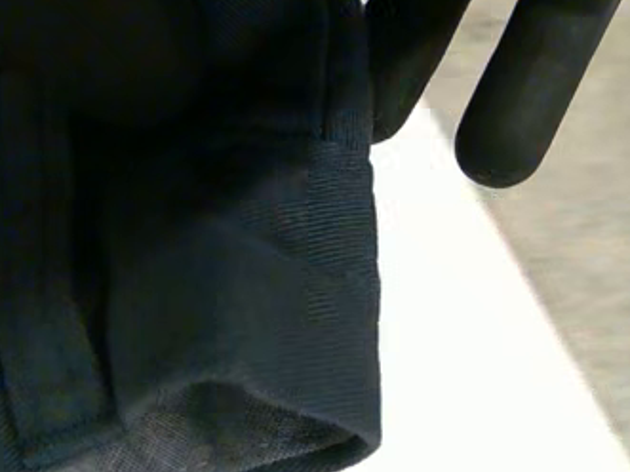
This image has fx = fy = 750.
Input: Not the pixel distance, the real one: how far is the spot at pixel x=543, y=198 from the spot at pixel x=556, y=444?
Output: The actual distance between the spot at pixel x=543, y=198 and the spot at pixel x=556, y=444 is close to 0.195 m.
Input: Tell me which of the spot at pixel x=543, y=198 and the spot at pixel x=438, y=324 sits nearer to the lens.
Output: Between the spot at pixel x=543, y=198 and the spot at pixel x=438, y=324, the lens is nearest to the spot at pixel x=438, y=324.
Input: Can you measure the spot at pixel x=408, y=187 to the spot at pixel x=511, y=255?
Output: The distance from the spot at pixel x=408, y=187 to the spot at pixel x=511, y=255 is 0.169 m.
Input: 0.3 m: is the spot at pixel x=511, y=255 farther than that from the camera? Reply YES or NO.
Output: YES
